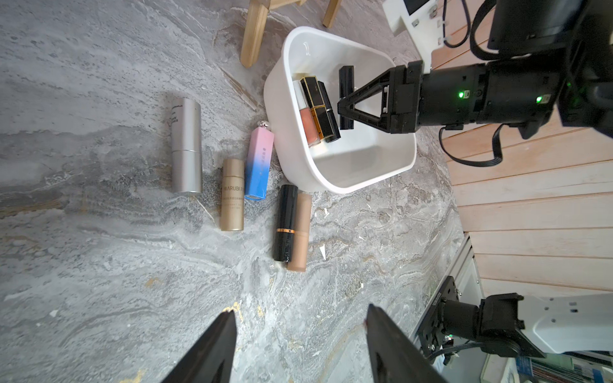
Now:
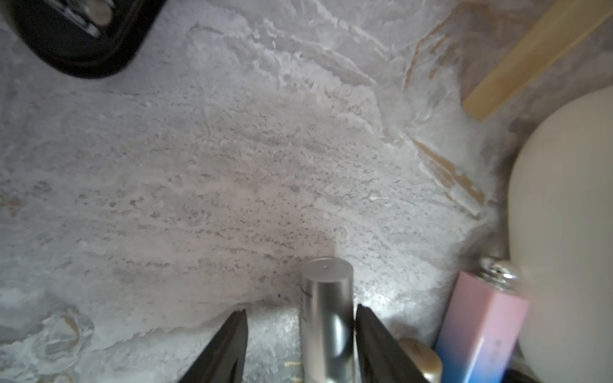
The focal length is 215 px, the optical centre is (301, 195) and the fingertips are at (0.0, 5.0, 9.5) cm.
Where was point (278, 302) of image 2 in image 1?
[148, 130]
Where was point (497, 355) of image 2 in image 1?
[265, 154]
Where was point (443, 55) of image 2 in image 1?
[229, 39]
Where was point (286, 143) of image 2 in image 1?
[152, 47]
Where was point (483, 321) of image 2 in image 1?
[256, 140]
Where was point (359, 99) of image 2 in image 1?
[192, 42]
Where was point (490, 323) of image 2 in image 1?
[259, 139]
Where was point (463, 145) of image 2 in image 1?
[244, 78]
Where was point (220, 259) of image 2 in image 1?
[105, 95]
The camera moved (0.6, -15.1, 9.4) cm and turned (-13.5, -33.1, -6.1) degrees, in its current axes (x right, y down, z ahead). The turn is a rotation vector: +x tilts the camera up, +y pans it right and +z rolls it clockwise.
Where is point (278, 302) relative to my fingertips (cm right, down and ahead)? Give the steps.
In image 1: (148, 130)
Lens distortion: small
With the camera's turn undone = (148, 130) rotated by (13.5, 33.1, 6.1) degrees = (295, 79)
Disparity in y = 79 - 302 = -223 px
Pixels from centre = 79 - 195 = -116 px
Depth = (focal length * move down - pixels from centre * move ahead) / disparity = (215 * (-15.1) - (-116) * 9.4) / (-223) = (-3246.5 - (-1090.4)) / (-223) = -2156.1 / (-223) = 9.7 cm
Right of the camera ≈ -1.0 cm
Down from the camera ≈ 4.5 cm
From the fingertips = (right, down, depth) - fingertips = (-1.0, 4.5, 9.7) - (0.0, 5.0, 9.5) = (-1.0, -0.5, 0.2) cm
Between the fingers? yes
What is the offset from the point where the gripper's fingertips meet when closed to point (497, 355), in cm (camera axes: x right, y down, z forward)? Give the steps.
In image 1: (265, 154)
Lens distortion: small
With the camera's turn undone = (265, 154) rotated by (13.5, 33.1, 6.1) degrees = (407, 93)
Disparity in y = 93 - 355 = -262 px
Pixels from centre = 93 - 195 = -102 px
Depth = (focal length * move down - pixels from centre * move ahead) / disparity = (215 * (-15.1) - (-102) * 9.4) / (-262) = (-3246.5 - (-958.8)) / (-262) = -2287.7 / (-262) = 8.7 cm
Right of the camera ≈ 8.1 cm
Down from the camera ≈ 6.1 cm
From the fingertips = (right, down, depth) - fingertips = (8.1, 6.1, 8.7) - (0.0, 5.0, 9.5) = (8.1, 1.1, -0.8) cm
Between the fingers? no
